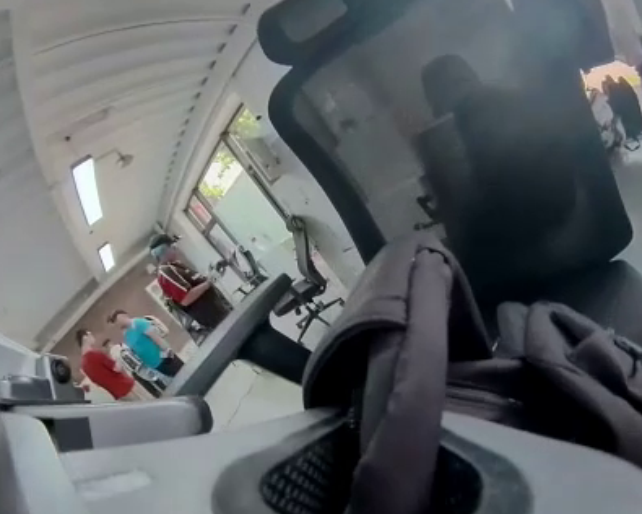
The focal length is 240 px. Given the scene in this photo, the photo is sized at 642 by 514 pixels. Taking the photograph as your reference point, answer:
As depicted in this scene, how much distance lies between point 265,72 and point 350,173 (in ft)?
8.261

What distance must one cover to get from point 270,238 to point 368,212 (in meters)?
3.788

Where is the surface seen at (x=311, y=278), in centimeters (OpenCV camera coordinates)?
(-10.1, 21.8, 248.2)

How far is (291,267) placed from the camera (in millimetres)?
3773

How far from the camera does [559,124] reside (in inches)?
8.48

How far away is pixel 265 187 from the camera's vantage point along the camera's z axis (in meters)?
3.593

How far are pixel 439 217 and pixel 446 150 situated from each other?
0.350 feet

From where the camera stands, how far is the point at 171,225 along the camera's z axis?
218.53 inches

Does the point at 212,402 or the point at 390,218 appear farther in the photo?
the point at 212,402

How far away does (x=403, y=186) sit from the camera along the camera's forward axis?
39.0cm

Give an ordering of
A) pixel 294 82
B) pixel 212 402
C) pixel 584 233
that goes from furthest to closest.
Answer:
pixel 212 402 > pixel 294 82 > pixel 584 233

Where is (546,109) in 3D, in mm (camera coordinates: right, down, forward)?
(287, -211, 221)

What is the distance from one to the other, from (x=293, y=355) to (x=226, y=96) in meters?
3.259

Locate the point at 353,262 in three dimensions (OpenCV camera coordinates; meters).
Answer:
(0.328, 0.056, 2.501)

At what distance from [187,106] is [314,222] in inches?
89.43

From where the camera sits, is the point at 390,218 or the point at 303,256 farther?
the point at 303,256

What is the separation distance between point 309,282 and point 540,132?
2.335 metres

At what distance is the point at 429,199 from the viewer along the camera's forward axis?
37.1 cm

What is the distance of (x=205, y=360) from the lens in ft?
0.828

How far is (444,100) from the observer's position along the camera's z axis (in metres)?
0.304

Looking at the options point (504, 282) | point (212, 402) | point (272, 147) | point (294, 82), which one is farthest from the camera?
point (212, 402)

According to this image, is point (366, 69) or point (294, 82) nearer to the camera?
point (366, 69)

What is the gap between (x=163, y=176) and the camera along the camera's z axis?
13.092 feet
